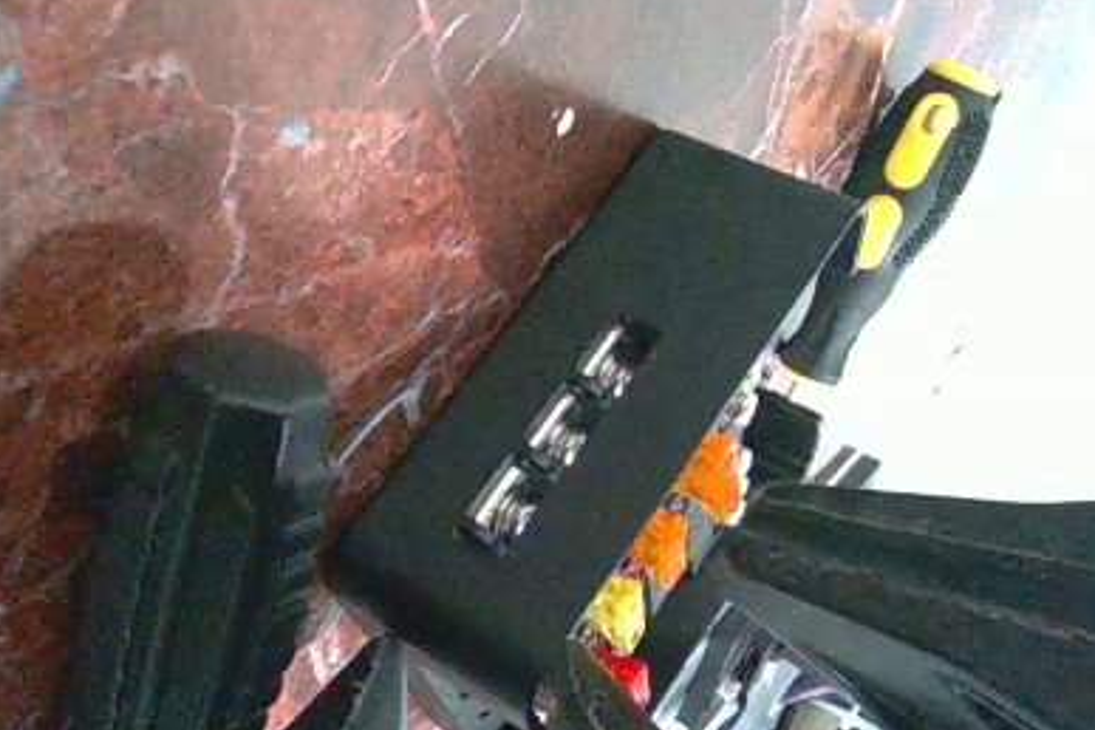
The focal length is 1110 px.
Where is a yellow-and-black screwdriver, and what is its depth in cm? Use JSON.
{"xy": [918, 157], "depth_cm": 25.8}
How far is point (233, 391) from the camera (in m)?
0.09
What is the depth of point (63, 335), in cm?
8.9
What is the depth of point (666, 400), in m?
0.14
